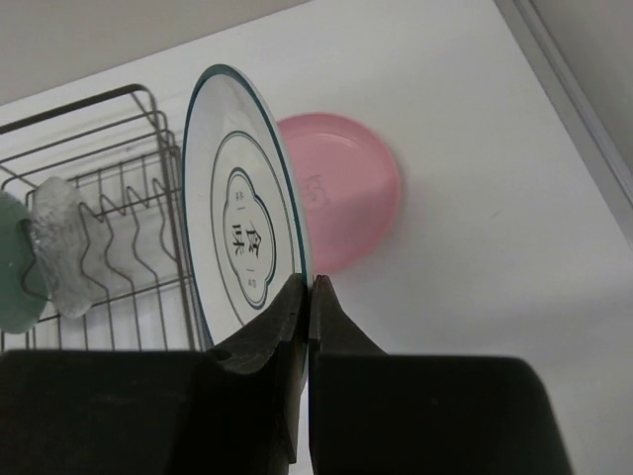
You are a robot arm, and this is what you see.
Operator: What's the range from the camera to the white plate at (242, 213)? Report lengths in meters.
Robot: 0.197 meters
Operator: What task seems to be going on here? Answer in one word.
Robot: Racking
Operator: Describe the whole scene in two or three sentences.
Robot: A dark gripper holds a white plate with a teal rim and a dark printed emblem in its middle. Behind it, a pink plate lies on a white surface. On the left is a metal wire rack with a green plate and a pale, textured item in it.
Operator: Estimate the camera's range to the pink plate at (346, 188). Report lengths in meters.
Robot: 0.456 meters
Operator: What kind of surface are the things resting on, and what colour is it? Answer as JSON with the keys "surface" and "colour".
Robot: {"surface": "flat tabletop", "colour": "white"}
